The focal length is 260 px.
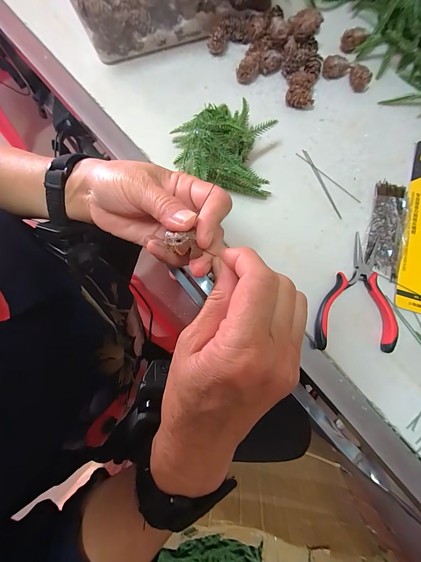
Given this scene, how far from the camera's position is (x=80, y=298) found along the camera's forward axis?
276 millimetres

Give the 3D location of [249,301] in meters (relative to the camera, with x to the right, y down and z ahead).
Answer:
(0.019, 0.010, 0.129)

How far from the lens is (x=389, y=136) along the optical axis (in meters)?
0.34

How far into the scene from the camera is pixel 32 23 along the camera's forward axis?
0.36 meters

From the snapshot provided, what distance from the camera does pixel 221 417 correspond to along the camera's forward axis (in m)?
0.14

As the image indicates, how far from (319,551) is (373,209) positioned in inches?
23.88

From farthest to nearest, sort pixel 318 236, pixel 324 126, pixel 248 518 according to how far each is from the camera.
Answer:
1. pixel 248 518
2. pixel 324 126
3. pixel 318 236

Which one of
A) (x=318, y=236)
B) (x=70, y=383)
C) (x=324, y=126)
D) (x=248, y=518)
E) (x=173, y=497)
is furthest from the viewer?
(x=248, y=518)

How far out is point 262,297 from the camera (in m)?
0.13

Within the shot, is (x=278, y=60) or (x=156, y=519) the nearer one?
(x=156, y=519)

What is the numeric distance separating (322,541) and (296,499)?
0.252ft

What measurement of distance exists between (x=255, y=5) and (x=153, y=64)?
155 millimetres

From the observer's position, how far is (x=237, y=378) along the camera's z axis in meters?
0.12

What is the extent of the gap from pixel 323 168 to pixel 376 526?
72.3 cm

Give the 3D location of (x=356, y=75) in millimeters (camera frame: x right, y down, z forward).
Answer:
(189, -265, 337)

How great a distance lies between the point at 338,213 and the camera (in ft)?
1.03

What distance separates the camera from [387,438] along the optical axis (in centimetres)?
26.6

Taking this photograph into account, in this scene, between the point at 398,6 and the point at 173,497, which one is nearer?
the point at 173,497

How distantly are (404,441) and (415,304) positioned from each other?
14.2cm

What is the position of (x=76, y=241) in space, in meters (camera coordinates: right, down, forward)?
(-0.128, -0.038, 0.250)

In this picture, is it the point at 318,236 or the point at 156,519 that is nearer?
the point at 156,519

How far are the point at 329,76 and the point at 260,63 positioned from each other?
9.7 cm

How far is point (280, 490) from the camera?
0.58 metres
